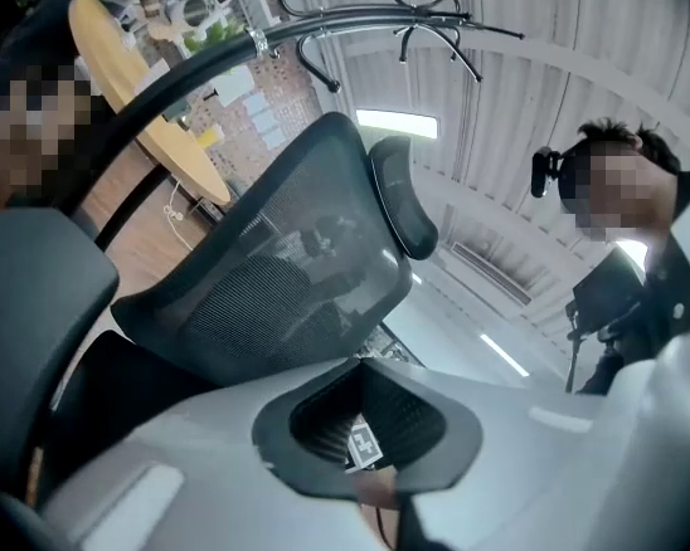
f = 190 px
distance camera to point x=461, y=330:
357 centimetres
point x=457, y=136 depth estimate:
156 centimetres
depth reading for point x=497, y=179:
152 centimetres
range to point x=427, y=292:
403 centimetres
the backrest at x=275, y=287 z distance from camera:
31 centimetres
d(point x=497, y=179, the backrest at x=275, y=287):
236 centimetres
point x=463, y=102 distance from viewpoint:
121 centimetres
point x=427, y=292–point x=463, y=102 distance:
357 centimetres
